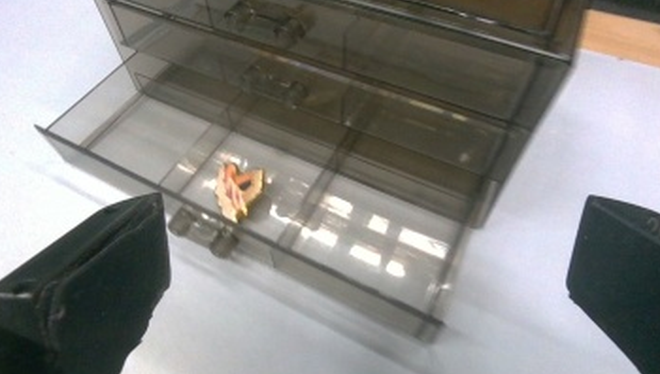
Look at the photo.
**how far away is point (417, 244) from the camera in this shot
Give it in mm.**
about 206 mm

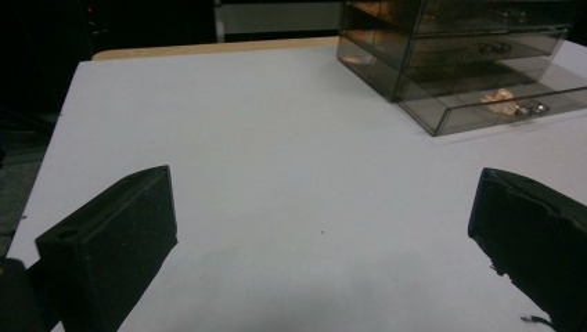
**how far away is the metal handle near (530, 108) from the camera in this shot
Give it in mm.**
about 300 mm

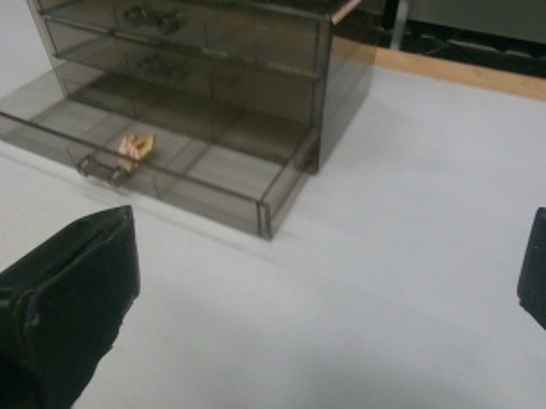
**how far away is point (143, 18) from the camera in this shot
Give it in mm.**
about 252 mm

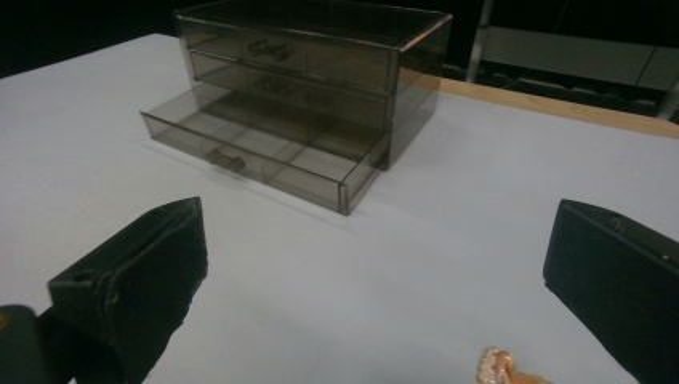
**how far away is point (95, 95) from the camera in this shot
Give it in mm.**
about 432 mm

